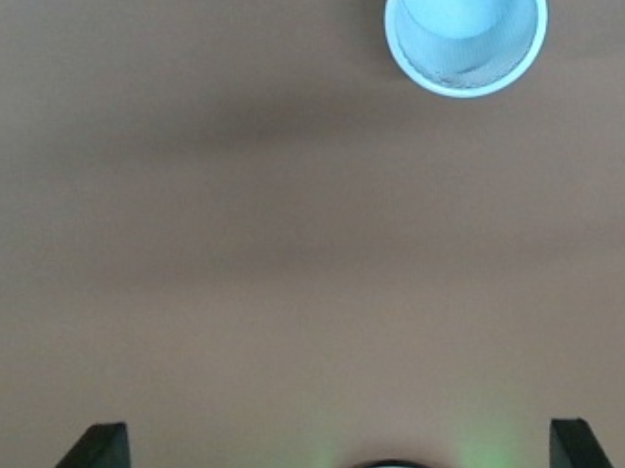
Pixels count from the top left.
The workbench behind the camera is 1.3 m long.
distance camera the surface at (126, 290)
I need it in millimetres. Say it as you would aloud.
Six hundred thirty-six millimetres.
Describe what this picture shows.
A light blue cup is partly in view at the top of a plain brownish-grey surface, with two dark gripper fingers at the bottom corners and the edge of a dark rounded object between them.
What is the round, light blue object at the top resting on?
A plain brownish-grey surface
depth from camera for the surface at (496, 225)
I need it in millimetres. Say it as you would aloud.
Five hundred fifty-four millimetres.
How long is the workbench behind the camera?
1.3 m
how far away is the blue cup at (465, 8) from the camera in this shot
I need it in millimetres. Say it as you would aloud.
Four hundred sixty-four millimetres.
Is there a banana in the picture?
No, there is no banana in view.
